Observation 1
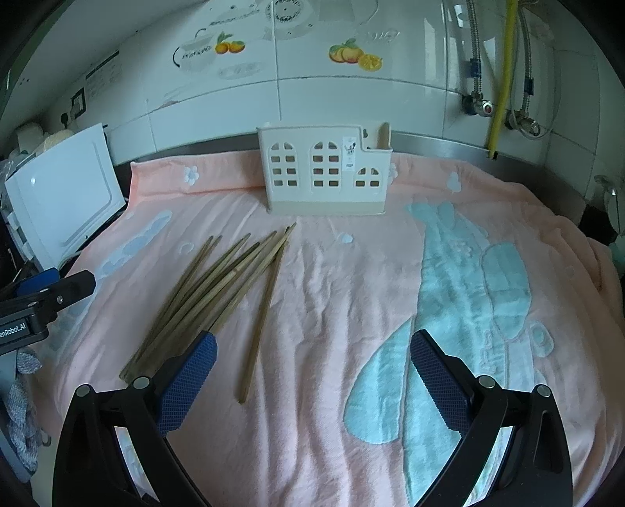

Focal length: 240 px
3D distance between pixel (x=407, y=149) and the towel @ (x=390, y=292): 32 cm
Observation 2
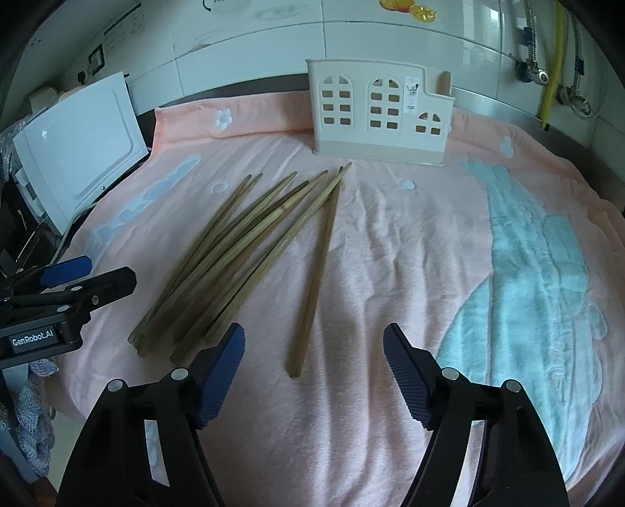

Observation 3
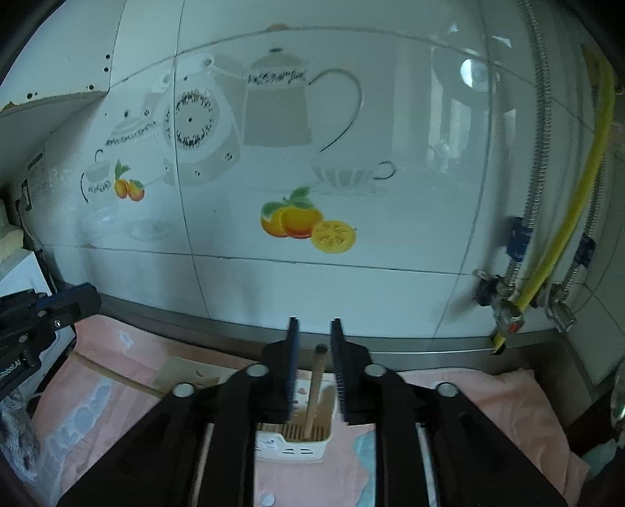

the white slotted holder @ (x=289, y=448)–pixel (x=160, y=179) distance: 34 cm
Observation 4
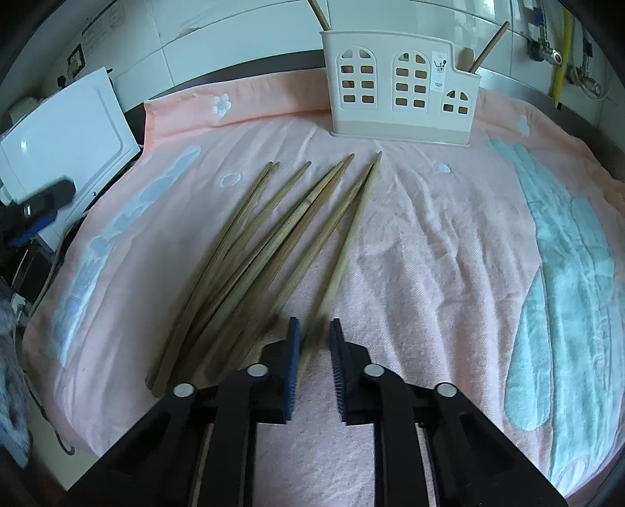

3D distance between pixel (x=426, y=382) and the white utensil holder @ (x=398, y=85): 29 cm
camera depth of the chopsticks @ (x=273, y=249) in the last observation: 17 cm
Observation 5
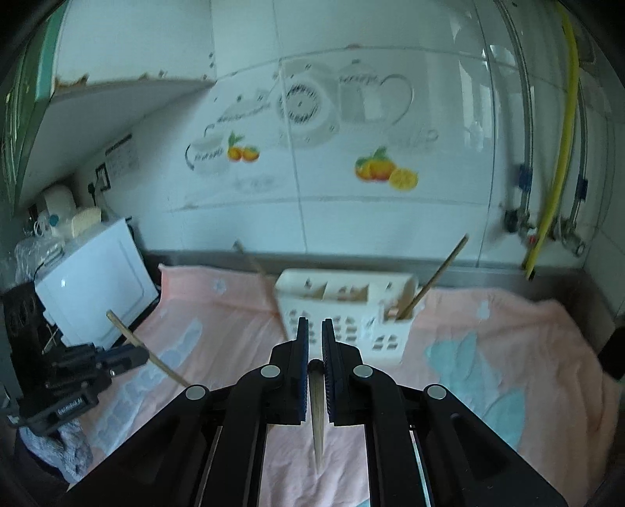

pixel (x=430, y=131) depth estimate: 29 cm
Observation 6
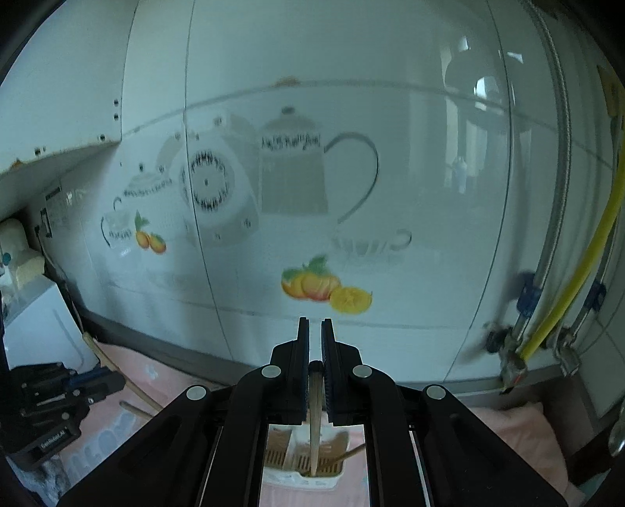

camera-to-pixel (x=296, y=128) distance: 19 cm
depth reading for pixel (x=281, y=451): 22 cm
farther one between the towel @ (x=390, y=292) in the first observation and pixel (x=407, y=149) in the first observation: Pixel (x=407, y=149) in the first observation
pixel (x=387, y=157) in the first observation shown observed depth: 31 cm
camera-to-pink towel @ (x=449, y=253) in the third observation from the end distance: 15 cm
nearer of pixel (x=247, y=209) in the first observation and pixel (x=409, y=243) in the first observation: Pixel (x=409, y=243) in the first observation
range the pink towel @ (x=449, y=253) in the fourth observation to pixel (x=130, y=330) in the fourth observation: 24 cm
